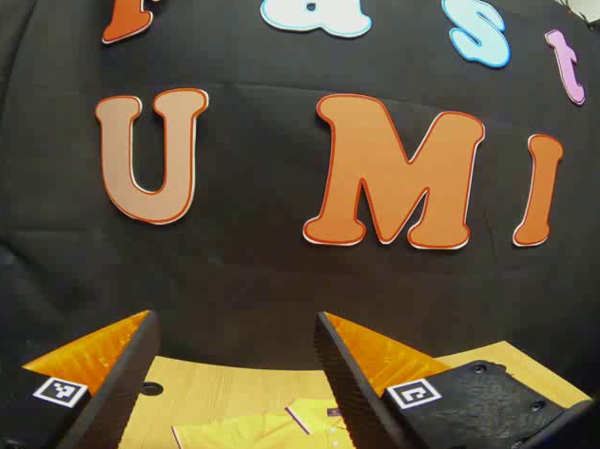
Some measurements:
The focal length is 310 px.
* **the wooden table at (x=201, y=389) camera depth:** 586mm
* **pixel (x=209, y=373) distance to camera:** 657mm
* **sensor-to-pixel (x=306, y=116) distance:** 542mm
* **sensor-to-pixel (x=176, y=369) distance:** 643mm
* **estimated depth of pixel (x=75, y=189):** 571mm
